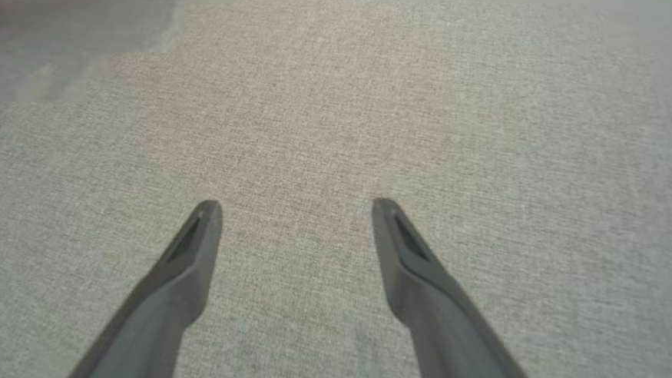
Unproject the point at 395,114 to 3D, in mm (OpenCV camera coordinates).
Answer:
(34, -44, 230)

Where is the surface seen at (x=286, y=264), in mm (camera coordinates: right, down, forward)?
(-23, 35, 176)

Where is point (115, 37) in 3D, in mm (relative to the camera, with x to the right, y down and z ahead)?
(-174, -121, 276)

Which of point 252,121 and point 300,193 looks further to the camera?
point 252,121

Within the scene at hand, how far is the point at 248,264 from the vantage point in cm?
17.5

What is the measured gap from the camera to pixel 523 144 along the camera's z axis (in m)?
0.220

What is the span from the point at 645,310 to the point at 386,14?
0.793 feet

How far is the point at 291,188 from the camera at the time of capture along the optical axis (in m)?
0.197

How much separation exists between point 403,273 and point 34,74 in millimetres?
307

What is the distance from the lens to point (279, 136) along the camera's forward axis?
0.712 feet

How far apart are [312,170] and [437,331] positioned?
5.43 inches

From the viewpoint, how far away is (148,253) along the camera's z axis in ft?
0.580

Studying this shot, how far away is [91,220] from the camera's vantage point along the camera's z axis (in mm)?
185

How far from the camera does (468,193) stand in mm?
199

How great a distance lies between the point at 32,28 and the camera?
0.288m

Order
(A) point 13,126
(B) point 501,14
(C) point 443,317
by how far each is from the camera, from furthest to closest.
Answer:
(B) point 501,14, (A) point 13,126, (C) point 443,317

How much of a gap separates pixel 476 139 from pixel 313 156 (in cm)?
9.0

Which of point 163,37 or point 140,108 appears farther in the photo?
point 163,37

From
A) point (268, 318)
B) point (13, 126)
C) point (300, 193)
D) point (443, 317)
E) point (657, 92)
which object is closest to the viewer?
point (443, 317)

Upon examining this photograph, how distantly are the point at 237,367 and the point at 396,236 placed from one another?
4.08 inches

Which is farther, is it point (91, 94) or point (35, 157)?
point (91, 94)

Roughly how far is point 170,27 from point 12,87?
0.411ft

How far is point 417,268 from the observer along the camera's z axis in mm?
85
